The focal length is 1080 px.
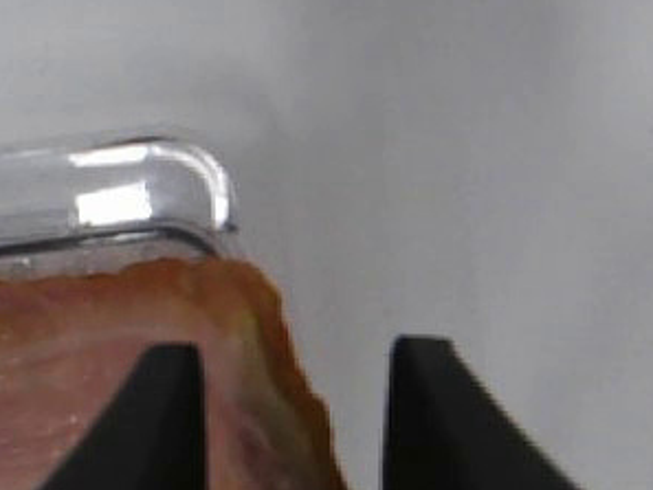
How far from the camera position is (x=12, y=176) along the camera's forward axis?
0.611ft

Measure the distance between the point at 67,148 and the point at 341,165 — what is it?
0.158ft

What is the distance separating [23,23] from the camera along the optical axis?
183mm

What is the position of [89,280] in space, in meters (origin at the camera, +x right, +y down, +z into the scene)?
(-0.040, 0.006, 0.183)

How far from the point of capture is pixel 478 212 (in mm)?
193

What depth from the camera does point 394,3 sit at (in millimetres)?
187

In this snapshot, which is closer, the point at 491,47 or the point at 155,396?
the point at 155,396

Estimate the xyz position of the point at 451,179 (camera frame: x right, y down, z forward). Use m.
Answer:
(0.022, -0.012, 0.192)

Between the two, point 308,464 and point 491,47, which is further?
point 491,47

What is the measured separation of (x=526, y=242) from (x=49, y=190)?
0.277 ft

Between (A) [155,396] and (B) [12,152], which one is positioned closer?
(A) [155,396]

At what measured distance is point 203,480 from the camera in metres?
0.116

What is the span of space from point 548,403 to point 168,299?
0.072m

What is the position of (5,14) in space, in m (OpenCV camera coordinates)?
(-0.055, -0.040, 0.183)

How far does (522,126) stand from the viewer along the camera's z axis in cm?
19.2

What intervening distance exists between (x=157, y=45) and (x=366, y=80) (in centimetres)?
3.7

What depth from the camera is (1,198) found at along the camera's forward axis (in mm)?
186

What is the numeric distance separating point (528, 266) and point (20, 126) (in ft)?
0.304

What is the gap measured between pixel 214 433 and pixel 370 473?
78 mm

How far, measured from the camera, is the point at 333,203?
0.192m

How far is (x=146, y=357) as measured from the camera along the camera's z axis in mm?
113
